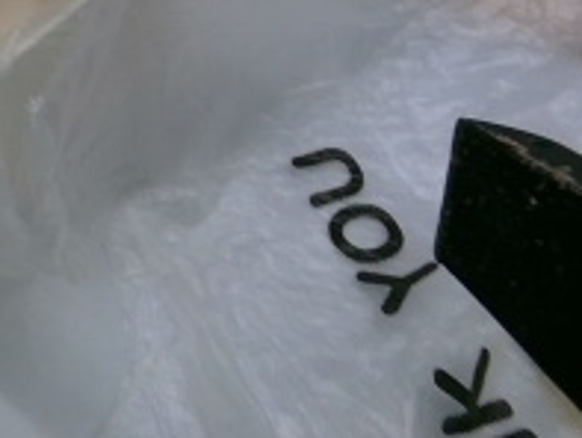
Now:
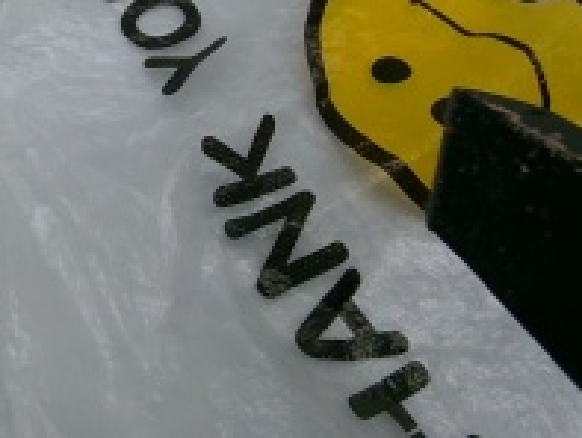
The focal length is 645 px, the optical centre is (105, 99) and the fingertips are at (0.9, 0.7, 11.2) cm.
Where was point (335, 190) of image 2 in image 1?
[554, 434]
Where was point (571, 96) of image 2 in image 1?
out of view
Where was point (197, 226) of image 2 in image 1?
out of view
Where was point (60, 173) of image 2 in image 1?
[296, 381]
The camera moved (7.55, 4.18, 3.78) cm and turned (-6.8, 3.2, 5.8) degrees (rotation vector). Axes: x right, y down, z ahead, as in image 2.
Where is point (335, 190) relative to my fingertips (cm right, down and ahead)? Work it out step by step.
Match in image 1: (554, 434)
Lens distortion: small
Corrected for the turn = (554, 434) rotated by (6.8, -3.2, -5.8) degrees = (508, 292)
Shift in x = 508 - 335 = 173 px
Pixels from centre = 508 - 105 = 403 px
Depth = (focal length · move right - pixels from centre · move ahead) / shift = (645 · 7.55 - 403 · 3.78) / 173 = (4869.75 - 1523.34) / 173 = 3346.41 / 173 = 19.3 cm
Right of the camera = (x - centre x) · depth / focal length = (335 - 105) · 19.3 / 645 = 6.9 cm
Down from the camera = (y - centre y) · depth / focal length = (190 - 99) · 19.3 / 645 = 2.7 cm
From the fingertips = (right, down, depth) - fingertips = (6.9, 2.7, 19.3) - (0.9, 0.7, 11.2) = (6.0, 2.0, 8.1) cm
Would the fingertips close on that exact spot? no
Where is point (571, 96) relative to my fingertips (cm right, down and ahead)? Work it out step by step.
Match in image 1: out of view, so can't triangulate
Estimated depth ≈ 19.1 cm
Right of the camera ≈ 14.0 cm
Down from the camera ≈ -0.1 cm
From the fingertips = (right, down, depth) - fingertips = (14.0, -0.1, 19.1) - (0.9, 0.7, 11.2) = (13.1, -0.8, 7.9) cm
Would the fingertips close on that exact spot? no
